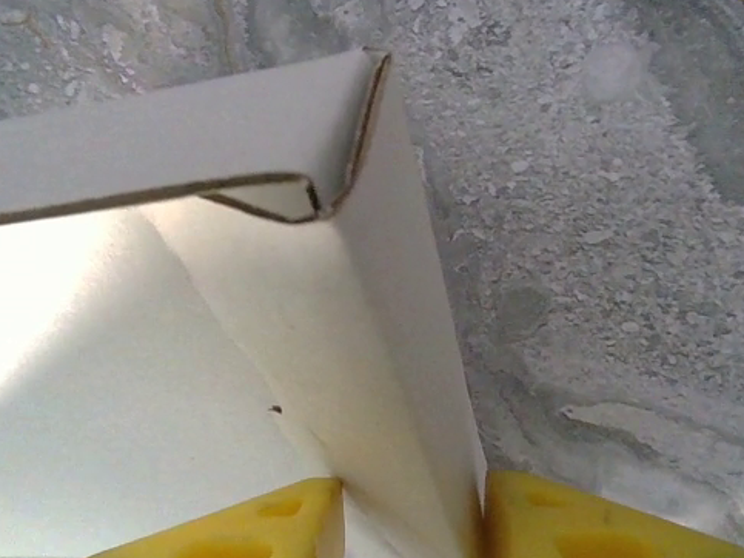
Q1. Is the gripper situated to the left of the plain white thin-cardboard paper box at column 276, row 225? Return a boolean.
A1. false

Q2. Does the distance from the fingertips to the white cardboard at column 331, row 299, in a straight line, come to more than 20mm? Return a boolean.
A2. true

